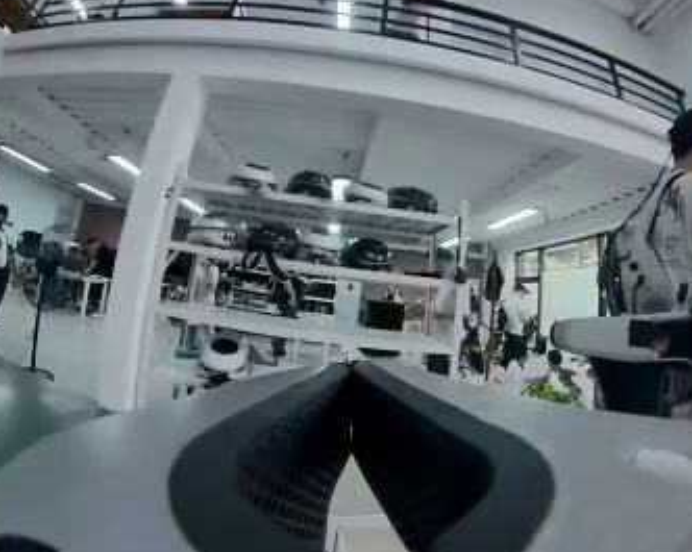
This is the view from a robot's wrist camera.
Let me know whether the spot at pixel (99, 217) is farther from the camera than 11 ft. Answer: yes
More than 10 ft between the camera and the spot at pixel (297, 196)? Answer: no
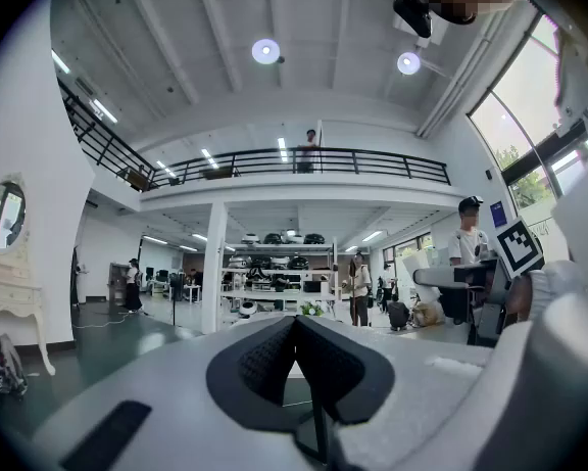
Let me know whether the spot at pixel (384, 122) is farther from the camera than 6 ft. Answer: yes
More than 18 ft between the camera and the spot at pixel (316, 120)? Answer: no
